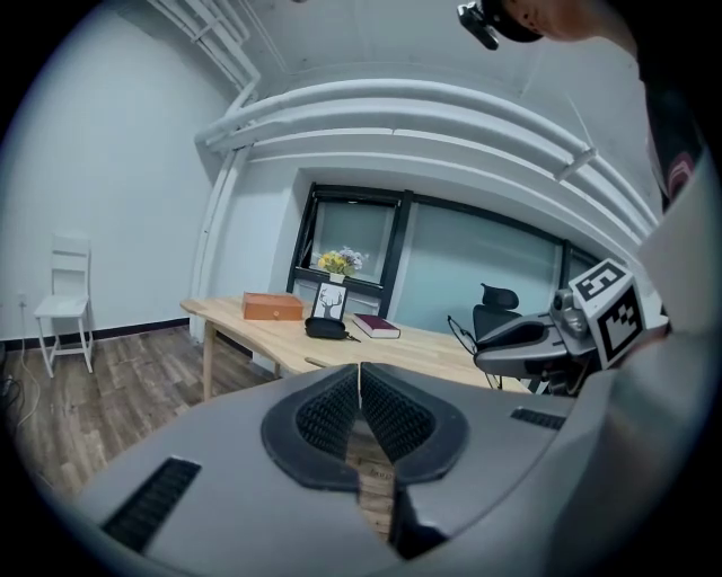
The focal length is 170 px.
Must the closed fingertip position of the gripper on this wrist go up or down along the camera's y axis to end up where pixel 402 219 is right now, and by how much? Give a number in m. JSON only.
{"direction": "up", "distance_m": 0.604}

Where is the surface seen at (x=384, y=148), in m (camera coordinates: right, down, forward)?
(0.191, -1.057, 1.096)

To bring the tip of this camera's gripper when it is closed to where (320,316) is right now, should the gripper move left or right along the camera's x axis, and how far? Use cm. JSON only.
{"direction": "left", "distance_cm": 19.3}

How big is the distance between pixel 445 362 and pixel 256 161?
2.28 m

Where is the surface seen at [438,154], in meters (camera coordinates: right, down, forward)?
(0.583, -0.964, 1.009)

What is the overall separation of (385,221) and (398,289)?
0.64 meters

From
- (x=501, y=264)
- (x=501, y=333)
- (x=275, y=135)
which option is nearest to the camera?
(x=501, y=333)

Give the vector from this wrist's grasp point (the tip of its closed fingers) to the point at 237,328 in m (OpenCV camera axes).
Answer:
(-0.423, 0.096, 0.388)

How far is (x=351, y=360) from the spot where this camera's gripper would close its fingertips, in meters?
0.43

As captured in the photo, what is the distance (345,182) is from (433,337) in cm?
146.4

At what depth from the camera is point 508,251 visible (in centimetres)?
122.6

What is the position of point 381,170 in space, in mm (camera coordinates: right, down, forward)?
(168, -856, 1125)

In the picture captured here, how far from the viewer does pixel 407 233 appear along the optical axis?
141.0 centimetres

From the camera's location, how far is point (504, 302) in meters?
0.97

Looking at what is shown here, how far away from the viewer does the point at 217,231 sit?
4.120ft

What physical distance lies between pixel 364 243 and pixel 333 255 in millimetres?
760

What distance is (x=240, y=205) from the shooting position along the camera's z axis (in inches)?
55.97

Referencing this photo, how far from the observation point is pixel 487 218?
122.8 cm

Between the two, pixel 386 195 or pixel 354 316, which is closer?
pixel 354 316

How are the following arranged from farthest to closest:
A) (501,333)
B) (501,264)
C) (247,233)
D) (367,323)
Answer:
(247,233) > (501,264) > (367,323) > (501,333)

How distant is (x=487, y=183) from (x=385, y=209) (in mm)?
890

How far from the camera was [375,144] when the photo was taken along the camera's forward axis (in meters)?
1.08

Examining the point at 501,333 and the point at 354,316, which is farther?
the point at 354,316

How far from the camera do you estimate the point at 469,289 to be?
131.6 centimetres

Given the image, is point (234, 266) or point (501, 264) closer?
point (501, 264)

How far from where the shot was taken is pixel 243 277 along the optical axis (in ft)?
4.57

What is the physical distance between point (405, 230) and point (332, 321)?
1.00 m
